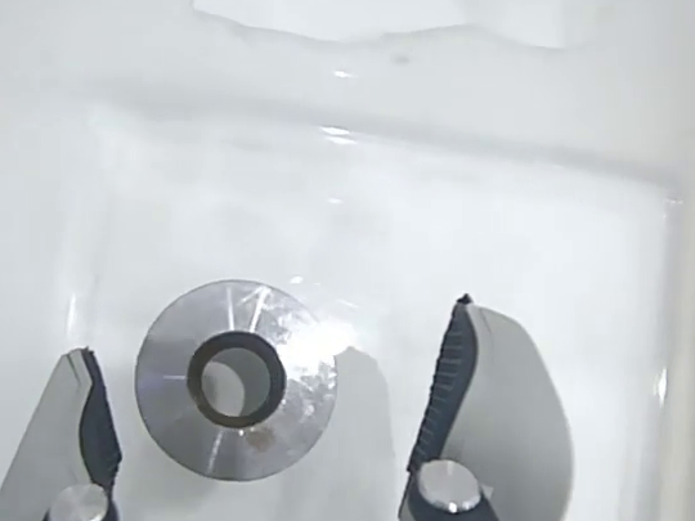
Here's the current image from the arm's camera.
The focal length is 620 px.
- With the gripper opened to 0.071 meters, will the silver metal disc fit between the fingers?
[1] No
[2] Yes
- 2
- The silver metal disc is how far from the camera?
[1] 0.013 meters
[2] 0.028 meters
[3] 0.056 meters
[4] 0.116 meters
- 4
